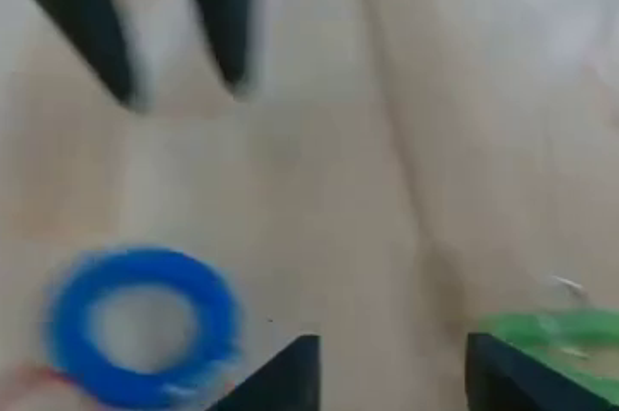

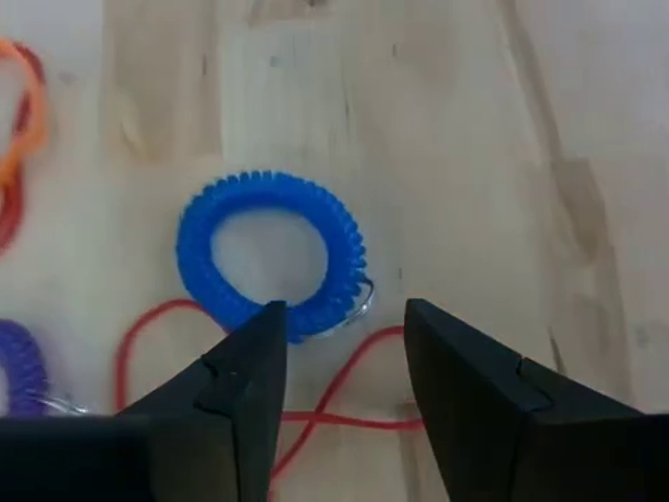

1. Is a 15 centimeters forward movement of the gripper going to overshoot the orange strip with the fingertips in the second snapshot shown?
yes
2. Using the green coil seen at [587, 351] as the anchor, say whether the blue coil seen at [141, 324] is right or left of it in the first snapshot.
left
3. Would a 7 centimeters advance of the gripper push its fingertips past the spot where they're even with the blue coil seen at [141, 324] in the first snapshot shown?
yes
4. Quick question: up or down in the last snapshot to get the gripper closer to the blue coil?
up
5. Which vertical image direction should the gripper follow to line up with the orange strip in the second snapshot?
up
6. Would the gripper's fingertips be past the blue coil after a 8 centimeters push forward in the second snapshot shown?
yes
